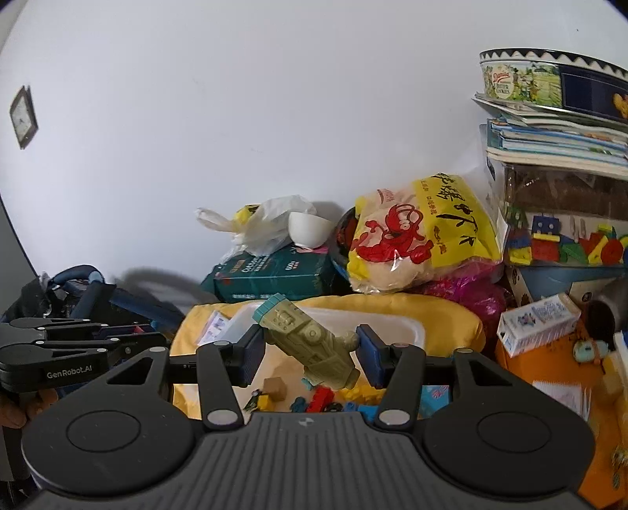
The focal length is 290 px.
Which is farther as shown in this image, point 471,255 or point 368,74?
point 368,74

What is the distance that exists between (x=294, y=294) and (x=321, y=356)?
1.530 feet

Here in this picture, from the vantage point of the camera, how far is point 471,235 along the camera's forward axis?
1.305ft

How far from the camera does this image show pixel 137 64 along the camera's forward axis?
553 mm

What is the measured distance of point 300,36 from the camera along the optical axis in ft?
1.525

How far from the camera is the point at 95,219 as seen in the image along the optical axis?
0.933 m

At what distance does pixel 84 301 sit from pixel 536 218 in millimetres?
971

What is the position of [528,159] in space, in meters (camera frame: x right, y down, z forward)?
(0.239, -0.115, 0.243)

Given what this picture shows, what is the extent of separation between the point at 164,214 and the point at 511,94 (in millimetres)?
919

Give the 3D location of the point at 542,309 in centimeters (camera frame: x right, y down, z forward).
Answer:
(29.4, 5.9, 28.7)

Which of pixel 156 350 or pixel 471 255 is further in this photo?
pixel 471 255

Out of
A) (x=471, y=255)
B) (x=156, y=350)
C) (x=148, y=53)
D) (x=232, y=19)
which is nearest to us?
(x=156, y=350)

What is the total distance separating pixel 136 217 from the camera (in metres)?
0.868

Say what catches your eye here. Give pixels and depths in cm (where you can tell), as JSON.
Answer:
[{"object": "tin", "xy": [550, 81]}, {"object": "olive-green toy", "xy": [314, 345], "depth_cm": 12.6}]

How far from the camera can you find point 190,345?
0.547m

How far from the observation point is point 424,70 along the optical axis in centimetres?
44.7

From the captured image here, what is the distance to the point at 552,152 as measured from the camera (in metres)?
0.222

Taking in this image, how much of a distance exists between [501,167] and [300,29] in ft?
1.528
